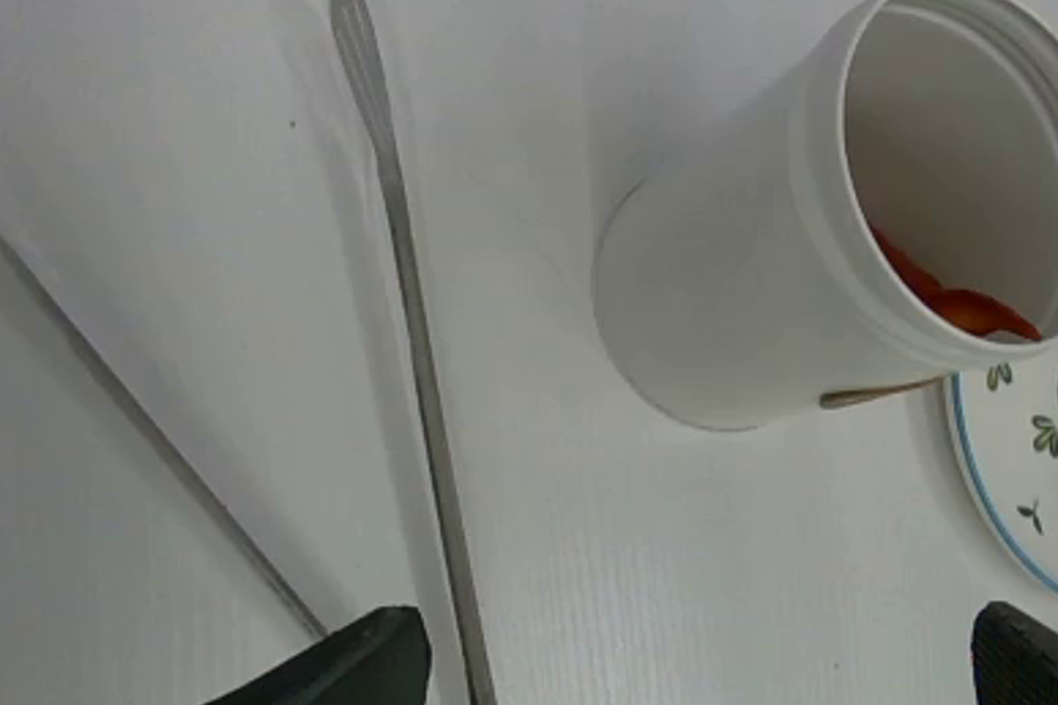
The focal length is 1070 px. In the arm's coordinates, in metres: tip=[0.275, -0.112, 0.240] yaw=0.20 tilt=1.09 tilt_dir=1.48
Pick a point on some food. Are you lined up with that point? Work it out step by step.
Food: pixel (971, 312)
Where the gripper would land if it went straight down: (370, 640)
Offset right in the image ≈ 0.130 m
Offset up in the image ≈ 0.088 m
Image right, in the arm's axes = (cos(yaw), sin(yaw)) = (cos(0.20), sin(0.20)) = (0.980, 0.199)
Image up, in the arm's axes = (-sin(yaw), cos(yaw)) = (-0.199, 0.980)
Move = offset right × image right + offset up × image up = 0.130 × (0.980, 0.199) + 0.088 × (-0.199, 0.980) = (0.110, 0.112) m
Goal = tip + move = (0.275, -0.112) + (0.110, 0.112) = (0.385, 0.000) m
Length of the move = √(0.110² + 0.112²) = 0.157 m
Lined up (within 0.02 m)? 0.157 ≥ 0.02, so no
